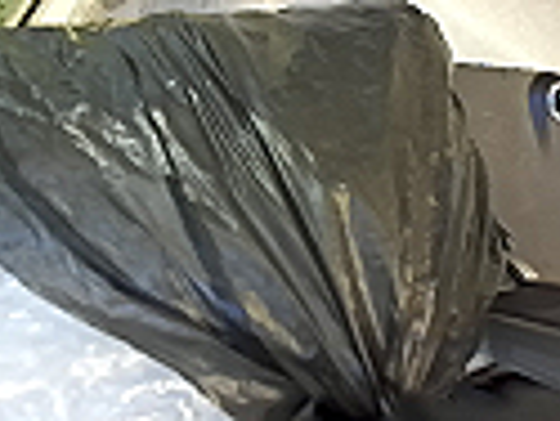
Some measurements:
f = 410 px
> How far is point [293, 365] from the black trash bag at [244, 203] (m)? Use a full sentence.
Measured point to point, point [293, 365] and the black trash bag at [244, 203] are 0.052 meters apart.
> What depth does the camera see the black trash bag at [244, 203] at (m)? Use a full sentence.
Seen from the camera, the black trash bag at [244, 203] lies at a depth of 0.132 meters.
> Compute the norm of the vector from point [504, 118] to point [230, 123]. Use m. Use a full sentence.
Point [504, 118] and point [230, 123] are 0.497 meters apart.
> From where this photo was taken, how far away is point [512, 105] (m)? Use a full sentence.
The distance between the lens and point [512, 105] is 0.528 meters.
> depth of point [293, 167]
Use m. Use a full sentence.
The photo places point [293, 167] at a depth of 0.129 meters.
> What depth would a depth sensor at the camera report for point [244, 320] (m)? Use a full sentence.
Point [244, 320] has a depth from the camera of 0.126 meters.
